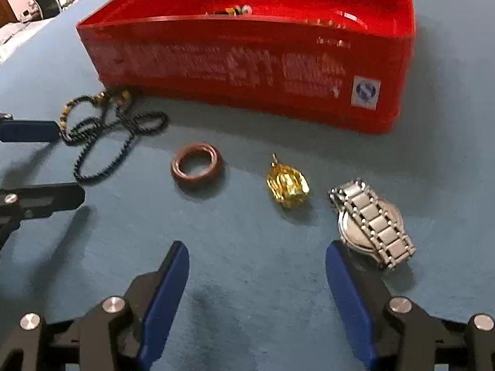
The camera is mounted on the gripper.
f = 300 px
Scanning sideways across the image, starting from which edge, right or left, would the red box at <323, 49> turn up later?
Left.

If motion from the gold charm's position to the metal watch's position continued one more equal step, would it end up to the right or left of the metal watch?
Right.

To make space for a caption beside the metal watch, away from the gold charm, should the image be padded on the left or right edge?
Right.

